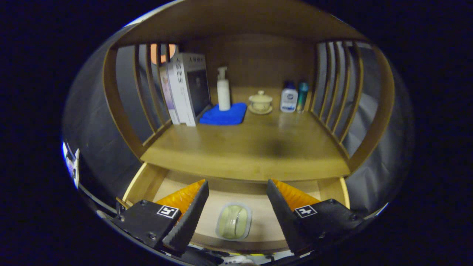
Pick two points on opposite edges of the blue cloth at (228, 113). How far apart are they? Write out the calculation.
Actual size ~ 14.4 cm
Edge pixels: (202, 116), (245, 112)
Size in the image = sqrt((245 - 202)**2 + (116 - 112)**2) = 43 px
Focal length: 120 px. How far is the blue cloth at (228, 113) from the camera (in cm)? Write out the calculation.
Depth = focal length * actual size / size in the image = 120 * 14.4 / 43 = 40.2 cm
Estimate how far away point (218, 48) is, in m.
0.31
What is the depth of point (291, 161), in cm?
22.5
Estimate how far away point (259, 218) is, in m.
0.20
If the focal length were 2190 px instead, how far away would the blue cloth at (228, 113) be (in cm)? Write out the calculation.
Depth = focal length * actual size / size in the image = 2190 * 14.4 / 43 = 733.4 cm
